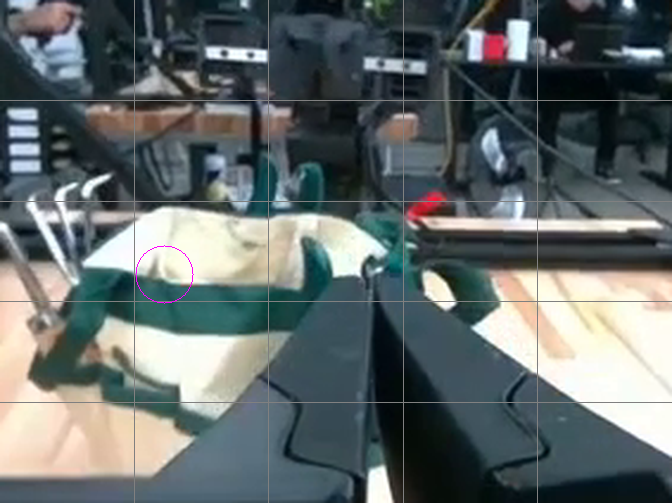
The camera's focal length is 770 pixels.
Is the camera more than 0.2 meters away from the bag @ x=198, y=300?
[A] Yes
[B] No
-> A
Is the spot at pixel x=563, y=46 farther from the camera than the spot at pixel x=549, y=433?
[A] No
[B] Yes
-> B
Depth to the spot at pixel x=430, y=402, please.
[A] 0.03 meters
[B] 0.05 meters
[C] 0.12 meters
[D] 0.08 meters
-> D
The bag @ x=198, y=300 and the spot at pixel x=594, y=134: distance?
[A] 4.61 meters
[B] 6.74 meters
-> A
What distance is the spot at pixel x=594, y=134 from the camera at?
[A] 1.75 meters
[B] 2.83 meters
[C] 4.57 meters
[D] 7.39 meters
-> C
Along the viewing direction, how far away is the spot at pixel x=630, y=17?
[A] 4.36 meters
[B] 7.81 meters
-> A
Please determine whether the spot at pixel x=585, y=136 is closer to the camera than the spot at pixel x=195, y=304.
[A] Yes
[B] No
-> B
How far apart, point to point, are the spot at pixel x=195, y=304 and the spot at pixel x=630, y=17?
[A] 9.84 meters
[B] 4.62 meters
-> B
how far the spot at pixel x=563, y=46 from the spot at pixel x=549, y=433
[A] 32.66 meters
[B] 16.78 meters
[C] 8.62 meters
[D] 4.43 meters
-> D
